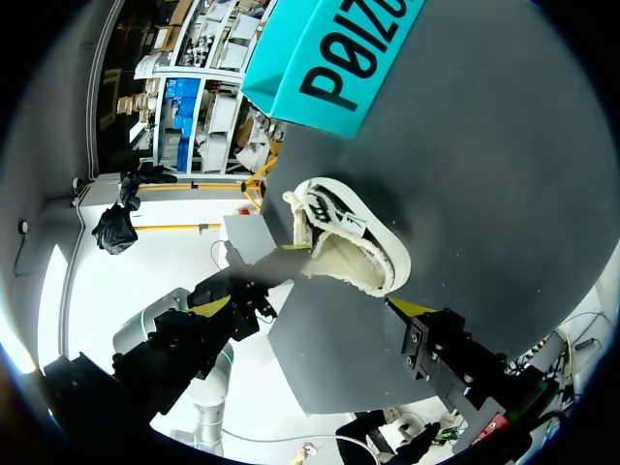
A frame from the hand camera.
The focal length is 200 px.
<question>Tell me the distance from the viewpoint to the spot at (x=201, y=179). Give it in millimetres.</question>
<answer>2111 mm</answer>
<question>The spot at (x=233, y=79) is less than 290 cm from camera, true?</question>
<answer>yes</answer>
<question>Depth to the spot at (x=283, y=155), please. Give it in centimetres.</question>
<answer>54.7 cm</answer>
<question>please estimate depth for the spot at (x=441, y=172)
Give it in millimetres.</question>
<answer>205 mm</answer>
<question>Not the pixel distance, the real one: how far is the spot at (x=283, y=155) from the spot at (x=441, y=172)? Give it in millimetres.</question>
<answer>439 mm</answer>
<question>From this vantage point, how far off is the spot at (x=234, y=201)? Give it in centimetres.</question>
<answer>225.8 cm</answer>
